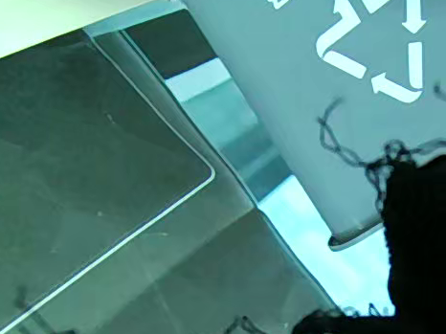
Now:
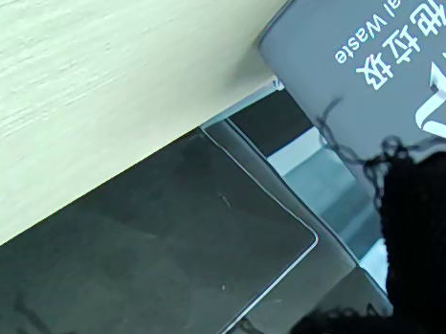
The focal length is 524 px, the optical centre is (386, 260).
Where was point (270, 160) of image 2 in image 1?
[168, 83]
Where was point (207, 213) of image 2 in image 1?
[87, 131]
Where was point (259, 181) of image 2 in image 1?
[154, 105]
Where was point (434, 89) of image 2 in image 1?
[339, 17]
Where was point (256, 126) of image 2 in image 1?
[154, 44]
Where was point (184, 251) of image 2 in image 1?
[56, 168]
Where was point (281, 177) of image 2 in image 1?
[180, 104]
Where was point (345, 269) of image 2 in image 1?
[242, 209]
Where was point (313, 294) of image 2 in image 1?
[204, 231]
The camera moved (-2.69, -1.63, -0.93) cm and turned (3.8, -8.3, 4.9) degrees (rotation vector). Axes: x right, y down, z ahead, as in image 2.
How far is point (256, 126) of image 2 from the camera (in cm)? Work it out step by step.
Match in image 1: (154, 44)
Lens distortion: small
Without the rotation = (154, 44) rotated by (-3.8, 8.3, -4.9) degrees = (229, 109)
Disparity in x = 229 − 256 = -27 px
Pixels from centre = 229 − 386 = -157 px
Depth = (focal length × move right − pixels from centre × move ahead) ÷ disparity = (524 × (-2.69) − (-157) × (-0.93)) ÷ (-27) = (-1409.56 − 146.01) ÷ (-27) = -1555.57 ÷ (-27) = 57.6 cm
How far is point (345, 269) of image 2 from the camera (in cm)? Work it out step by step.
Match in image 1: (242, 209)
Lens distortion: small
Without the rotation = (242, 209) rotated by (-3.8, 8.3, -4.9) degrees = (319, 254)
Disparity in x = 319 − 345 = -26 px
Pixels from centre = 319 − 386 = -67 px
Depth = (focal length × move right − pixels from centre × move ahead) ÷ disparity = (524 × (-2.69) − (-67) × (-0.93)) ÷ (-26) = (-1409.56 − 62.31) ÷ (-26) = -1471.87 ÷ (-26) = 56.6 cm
